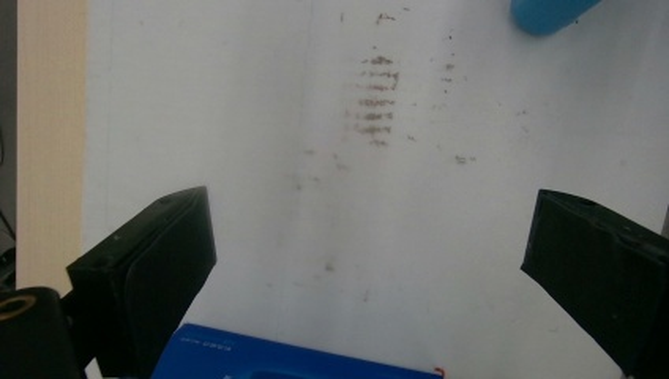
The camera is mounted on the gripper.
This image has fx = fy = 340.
Question: Between the point at (46, 221) and the point at (168, 24), what's closest to the camera?
A. the point at (46, 221)
B. the point at (168, 24)
Answer: B.

Question: Quick one: depth of the point at (644, 166)?
A. 38 cm
B. 79 cm
C. 55 cm
D. 26 cm
Answer: D.

Question: Need depth of the point at (168, 90) from the camera.
A. 17 cm
B. 54 cm
C. 30 cm
Answer: C.

